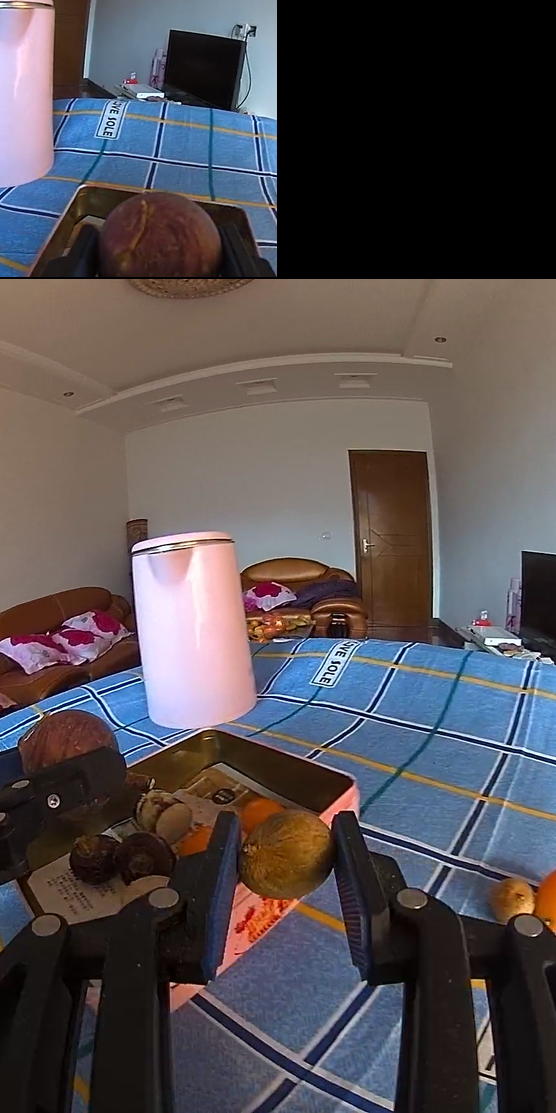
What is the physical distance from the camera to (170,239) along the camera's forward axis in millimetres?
90

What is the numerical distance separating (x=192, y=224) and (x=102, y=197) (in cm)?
18.2

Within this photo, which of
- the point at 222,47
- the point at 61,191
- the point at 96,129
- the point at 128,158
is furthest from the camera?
the point at 222,47

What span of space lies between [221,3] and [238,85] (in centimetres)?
69.2

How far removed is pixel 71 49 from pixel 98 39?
48.2 cm

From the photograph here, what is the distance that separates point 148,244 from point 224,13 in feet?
6.893

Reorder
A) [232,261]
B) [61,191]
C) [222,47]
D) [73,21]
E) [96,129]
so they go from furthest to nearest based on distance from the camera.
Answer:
[73,21], [222,47], [96,129], [61,191], [232,261]

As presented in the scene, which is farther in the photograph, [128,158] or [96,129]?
[96,129]

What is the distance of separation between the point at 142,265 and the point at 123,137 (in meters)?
0.369

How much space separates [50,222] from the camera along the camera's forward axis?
276 millimetres

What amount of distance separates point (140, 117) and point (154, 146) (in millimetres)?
61

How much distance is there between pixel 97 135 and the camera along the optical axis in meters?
0.453

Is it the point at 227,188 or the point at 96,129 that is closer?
the point at 227,188

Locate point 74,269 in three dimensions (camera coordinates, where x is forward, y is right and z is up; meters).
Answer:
(0.088, -0.020, -0.040)

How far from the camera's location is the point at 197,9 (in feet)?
7.067

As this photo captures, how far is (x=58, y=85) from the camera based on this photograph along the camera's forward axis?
173.10 inches

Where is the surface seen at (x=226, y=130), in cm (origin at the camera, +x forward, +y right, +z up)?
(47.0, 14.0, 1.4)

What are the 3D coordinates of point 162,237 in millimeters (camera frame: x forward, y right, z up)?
(90, 7, -30)

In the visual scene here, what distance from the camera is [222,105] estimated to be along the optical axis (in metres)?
1.753

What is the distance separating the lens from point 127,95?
2.367 m

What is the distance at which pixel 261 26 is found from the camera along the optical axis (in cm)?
163.2

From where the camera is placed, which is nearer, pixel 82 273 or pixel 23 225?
pixel 82 273

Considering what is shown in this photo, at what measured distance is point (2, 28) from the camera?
27.1cm
